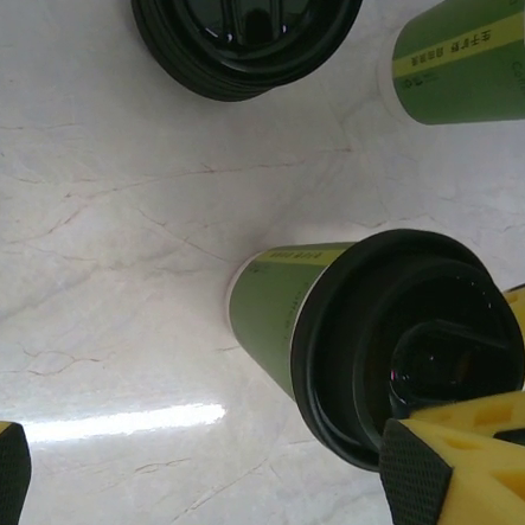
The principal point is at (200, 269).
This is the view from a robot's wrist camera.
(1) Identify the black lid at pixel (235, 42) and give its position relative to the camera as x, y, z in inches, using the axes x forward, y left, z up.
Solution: (7.9, -0.6, 3.9)
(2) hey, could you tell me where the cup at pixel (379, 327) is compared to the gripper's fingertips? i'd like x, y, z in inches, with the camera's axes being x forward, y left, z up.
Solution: (2.3, -2.3, 0.6)
